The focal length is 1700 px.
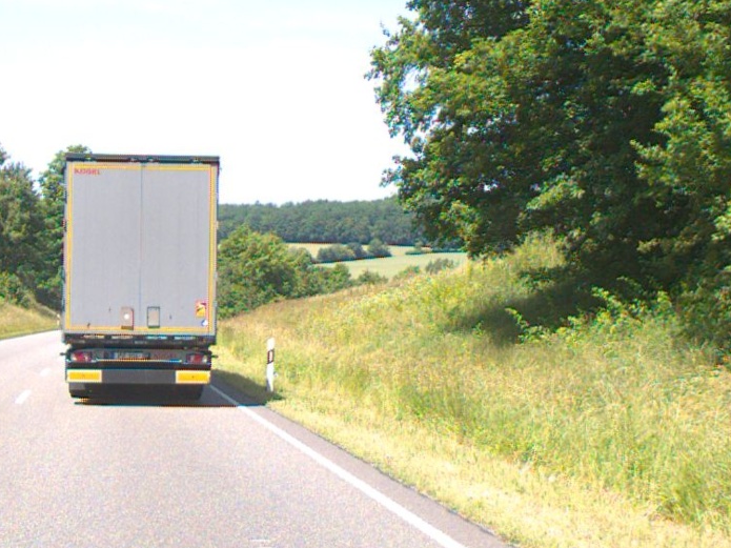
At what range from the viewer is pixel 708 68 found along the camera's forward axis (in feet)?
75.2

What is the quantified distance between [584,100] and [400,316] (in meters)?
13.5

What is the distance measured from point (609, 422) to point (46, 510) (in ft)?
20.5

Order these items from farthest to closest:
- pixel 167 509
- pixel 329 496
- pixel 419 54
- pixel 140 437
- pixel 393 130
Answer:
pixel 393 130 > pixel 419 54 > pixel 140 437 > pixel 329 496 > pixel 167 509

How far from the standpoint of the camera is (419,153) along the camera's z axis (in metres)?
41.3

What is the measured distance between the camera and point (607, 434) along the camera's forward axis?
17.2 meters

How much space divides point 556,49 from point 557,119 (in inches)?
74.8

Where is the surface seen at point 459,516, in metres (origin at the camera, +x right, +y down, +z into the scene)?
(0.72, 1.79, 13.28)

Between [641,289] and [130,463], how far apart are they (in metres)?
15.9

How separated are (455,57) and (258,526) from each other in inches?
917

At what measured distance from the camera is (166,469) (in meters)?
16.7

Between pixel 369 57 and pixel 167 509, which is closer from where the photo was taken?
pixel 167 509

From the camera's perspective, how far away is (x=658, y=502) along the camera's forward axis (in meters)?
14.7

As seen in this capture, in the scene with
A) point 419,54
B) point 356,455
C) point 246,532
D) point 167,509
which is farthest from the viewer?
point 419,54

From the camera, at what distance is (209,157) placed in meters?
27.0

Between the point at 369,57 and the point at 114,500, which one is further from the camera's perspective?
the point at 369,57

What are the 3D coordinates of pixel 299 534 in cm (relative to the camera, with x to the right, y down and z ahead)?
(-47, 176, 1199)

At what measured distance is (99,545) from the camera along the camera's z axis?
11232 millimetres

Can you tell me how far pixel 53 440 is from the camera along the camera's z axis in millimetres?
20256

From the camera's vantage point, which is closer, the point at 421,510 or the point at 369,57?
the point at 421,510

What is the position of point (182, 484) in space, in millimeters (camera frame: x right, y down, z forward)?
(-1651, 1817, 15255)

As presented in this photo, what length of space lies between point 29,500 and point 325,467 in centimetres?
426

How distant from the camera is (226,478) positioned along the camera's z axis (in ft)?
52.4
